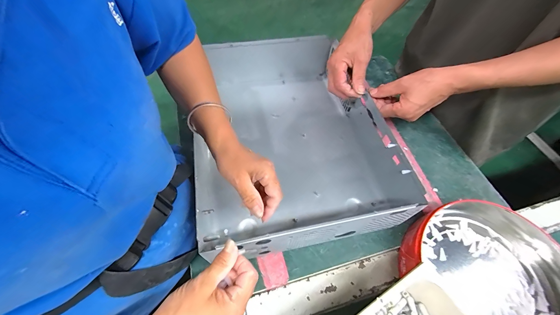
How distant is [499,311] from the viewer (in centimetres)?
36.8

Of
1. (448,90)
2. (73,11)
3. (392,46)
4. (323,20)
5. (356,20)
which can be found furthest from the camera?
(323,20)

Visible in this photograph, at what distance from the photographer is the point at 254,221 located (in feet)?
1.415

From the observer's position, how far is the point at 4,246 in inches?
5.05

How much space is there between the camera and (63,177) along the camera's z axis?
14.9 cm

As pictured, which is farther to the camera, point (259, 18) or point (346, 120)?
point (259, 18)

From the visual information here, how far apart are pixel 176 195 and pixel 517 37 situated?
1015 millimetres

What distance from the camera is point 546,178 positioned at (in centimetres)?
120.4

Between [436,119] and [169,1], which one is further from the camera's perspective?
[436,119]

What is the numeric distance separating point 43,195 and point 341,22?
97.96 inches

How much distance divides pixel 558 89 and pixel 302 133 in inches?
17.60

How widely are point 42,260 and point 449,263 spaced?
0.506 meters

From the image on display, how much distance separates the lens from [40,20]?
5.35 inches

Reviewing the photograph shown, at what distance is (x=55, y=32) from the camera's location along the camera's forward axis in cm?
14.3

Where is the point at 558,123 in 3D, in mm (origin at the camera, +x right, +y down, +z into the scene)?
(1622, -201, 1408)

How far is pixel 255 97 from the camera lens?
58.8 cm

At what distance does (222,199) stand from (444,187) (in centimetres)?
43.1

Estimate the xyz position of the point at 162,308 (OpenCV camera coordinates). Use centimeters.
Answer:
(-10.7, 13.6, 21.9)

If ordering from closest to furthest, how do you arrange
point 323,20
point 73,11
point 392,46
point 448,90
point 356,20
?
point 73,11 → point 448,90 → point 356,20 → point 392,46 → point 323,20

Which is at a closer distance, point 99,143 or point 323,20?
point 99,143

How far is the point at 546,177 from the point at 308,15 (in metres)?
2.144

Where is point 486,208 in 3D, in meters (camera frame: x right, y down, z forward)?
(0.372, 0.092, 0.434)

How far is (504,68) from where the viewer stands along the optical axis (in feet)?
1.133
